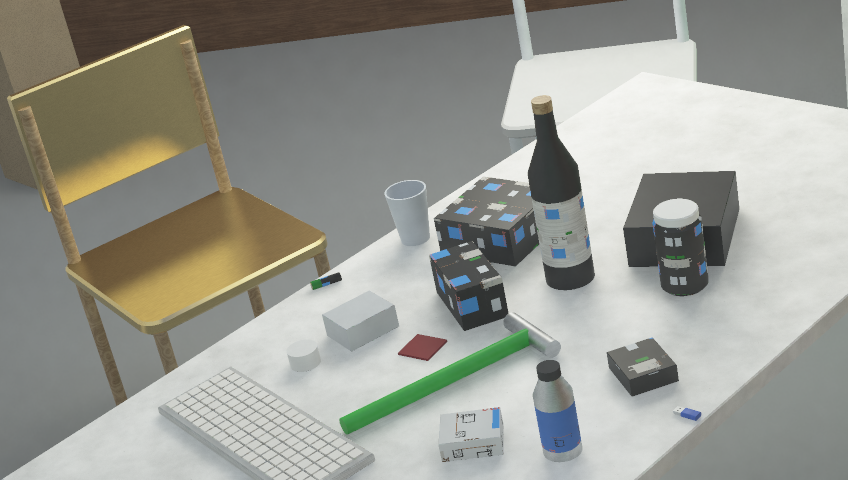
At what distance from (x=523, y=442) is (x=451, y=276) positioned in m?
0.36

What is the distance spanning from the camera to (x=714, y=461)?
3.09 metres

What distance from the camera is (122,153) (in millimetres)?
3343

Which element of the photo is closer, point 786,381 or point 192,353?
point 786,381

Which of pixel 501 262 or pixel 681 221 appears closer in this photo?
pixel 681 221

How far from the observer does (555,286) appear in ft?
7.84

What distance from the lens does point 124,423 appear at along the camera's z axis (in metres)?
2.29

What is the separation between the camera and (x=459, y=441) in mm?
2042

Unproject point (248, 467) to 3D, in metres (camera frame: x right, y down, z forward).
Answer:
(-0.235, 0.305, 2.106)

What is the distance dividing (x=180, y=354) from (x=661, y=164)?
1.58m

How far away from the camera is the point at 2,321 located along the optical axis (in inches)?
164.07

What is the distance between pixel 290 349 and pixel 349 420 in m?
0.23

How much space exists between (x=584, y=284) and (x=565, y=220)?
4.61 inches

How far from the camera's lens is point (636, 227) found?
237.0 centimetres

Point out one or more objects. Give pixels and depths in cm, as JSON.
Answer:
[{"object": "keyboard", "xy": [263, 431], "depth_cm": 217.0}, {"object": "jar", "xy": [680, 247], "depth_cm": 226.0}]

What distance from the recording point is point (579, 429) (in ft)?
6.61

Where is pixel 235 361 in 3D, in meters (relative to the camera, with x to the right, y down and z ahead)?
(-0.286, 0.184, 2.381)

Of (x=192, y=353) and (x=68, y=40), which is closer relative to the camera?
(x=192, y=353)
